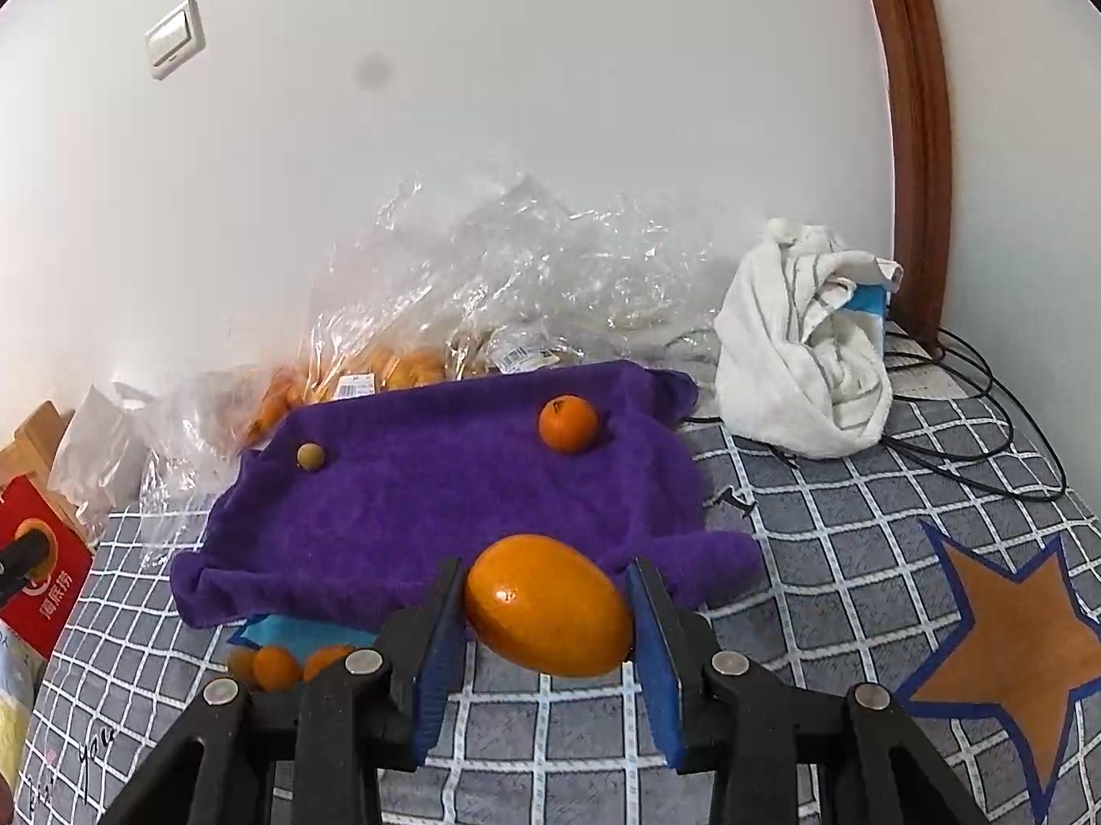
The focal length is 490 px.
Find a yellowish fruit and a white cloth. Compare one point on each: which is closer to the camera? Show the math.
Yellowish fruit: at (543, 606), depth ≈ 9.9 cm
White cloth: at (802, 378), depth ≈ 27.5 cm
Comparison: 9.9 < 27.5
Answer: yellowish fruit
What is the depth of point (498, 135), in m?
0.411
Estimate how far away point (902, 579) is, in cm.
21.2
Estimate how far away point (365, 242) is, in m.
0.445
